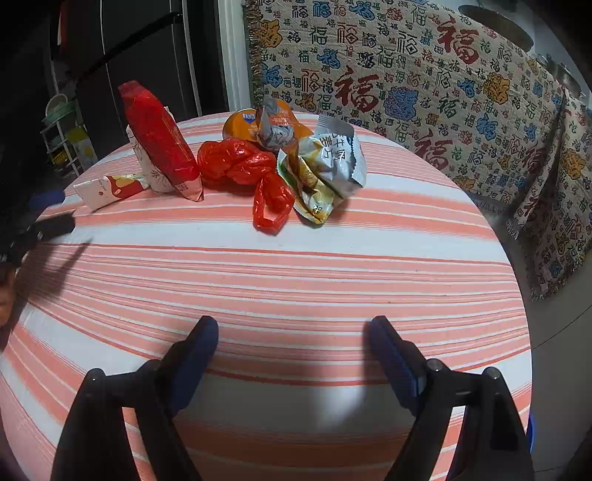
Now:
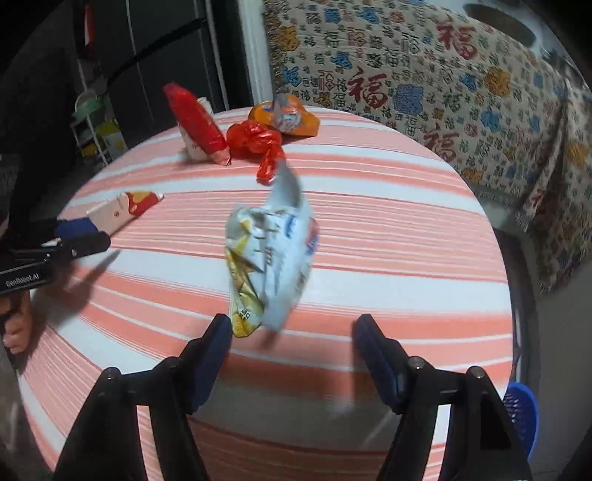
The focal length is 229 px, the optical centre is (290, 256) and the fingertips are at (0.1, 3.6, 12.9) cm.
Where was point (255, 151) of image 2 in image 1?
[241, 182]
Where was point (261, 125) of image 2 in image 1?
[248, 146]
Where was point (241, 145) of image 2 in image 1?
[222, 174]
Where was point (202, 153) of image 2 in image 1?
[166, 183]
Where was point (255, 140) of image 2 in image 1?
[241, 167]
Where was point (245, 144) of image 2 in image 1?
[227, 173]
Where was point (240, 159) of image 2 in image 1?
[219, 191]
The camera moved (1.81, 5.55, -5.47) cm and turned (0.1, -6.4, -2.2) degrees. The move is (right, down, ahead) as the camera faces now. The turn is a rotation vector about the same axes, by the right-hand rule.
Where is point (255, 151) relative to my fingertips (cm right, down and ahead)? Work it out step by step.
In image 1: (241, 182)
Lens distortion: too large to triangulate
Depth by eye ≈ 22.8 cm
Right of the camera ≈ -3.8 cm
Down from the camera ≈ -11.4 cm
From the fingertips = (right, down, depth) - fingertips = (-3.8, -11.4, 22.8) - (0.1, 3.6, 12.9) = (-3.9, -15.0, 9.9) cm
Would the fingertips close on that exact spot? no
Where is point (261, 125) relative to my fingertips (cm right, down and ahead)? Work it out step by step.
In image 1: (248, 146)
Lens distortion: too large to triangulate
Depth by eye ≈ 21.7 cm
Right of the camera ≈ -3.1 cm
Down from the camera ≈ -14.1 cm
From the fingertips = (right, down, depth) - fingertips = (-3.1, -14.1, 21.7) - (0.1, 3.6, 12.9) = (-3.2, -17.7, 8.8) cm
Would the fingertips close on that exact spot? no
